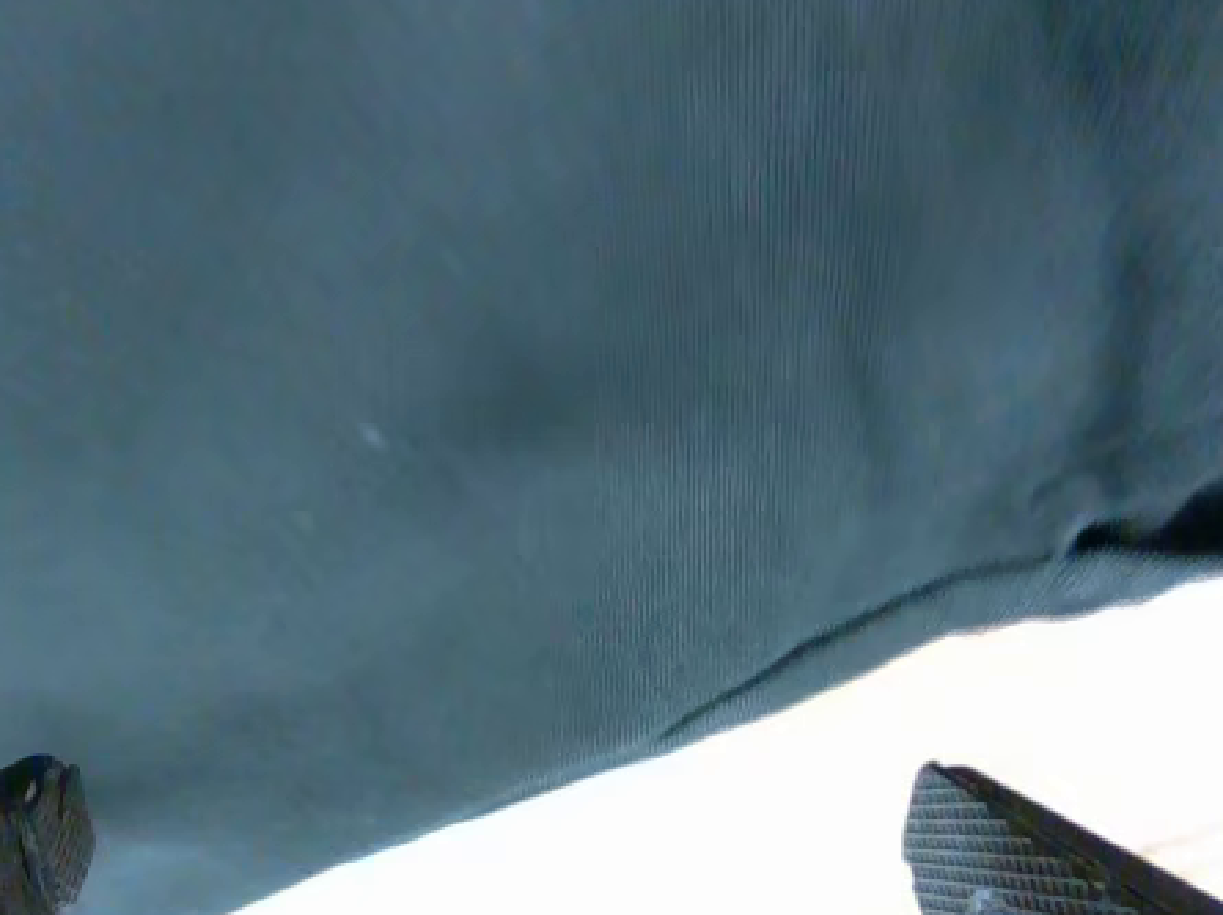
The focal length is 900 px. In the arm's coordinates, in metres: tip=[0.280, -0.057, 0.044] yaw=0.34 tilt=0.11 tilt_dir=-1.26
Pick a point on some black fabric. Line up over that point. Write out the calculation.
Black fabric: at (350, 394)
Where the gripper would land: (500, 509)
Gap right in the picture ≈ -0.023 m
Gap up in the picture ≈ 0.021 m
Picture right, in the arm's axes = (cos(yaw), sin(yaw)) = (cos(0.34), sin(0.34)) = (0.943, 0.333)
Picture up, in the arm's axes = (-sin(yaw), cos(yaw)) = (-0.333, 0.943)
Move = gap right × picture right + gap up × picture up = -0.023 × (0.943, 0.333) + 0.021 × (-0.333, 0.943) = (-0.029, 0.012) m
Target = tip + move = (0.280, -0.057) + (-0.029, 0.012) = (0.251, -0.045) m
Length of the move = √((-0.029)² + 0.012²) = 0.031 m
Lined up before the move (within 0.02 m)? 0.031 ≥ 0.02, so no
